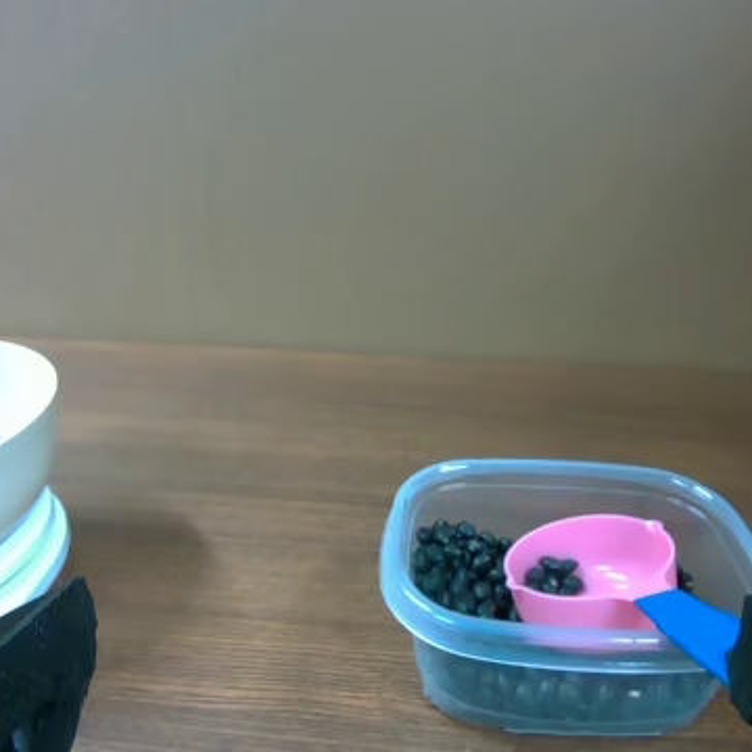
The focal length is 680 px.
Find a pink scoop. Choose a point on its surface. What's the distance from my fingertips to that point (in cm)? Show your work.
Where the fingertips would meet: pixel (423, 623), depth ≈ 9.5 cm
Pink scoop: pixel (621, 546), depth ≈ 32.0 cm
Forward = object depth − fingertip depth = 32.0 − 9.5 = 22.5 cm
Right of the fingertips ≈ 9.3 cm
Down from the fingertips ≈ 4.6 cm
Distance = √(forward² + right² + down²) = √(22.5² + 9.3² + 4.6²) = 24.8 cm
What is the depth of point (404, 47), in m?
0.53
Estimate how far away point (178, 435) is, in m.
0.49
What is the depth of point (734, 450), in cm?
50.5
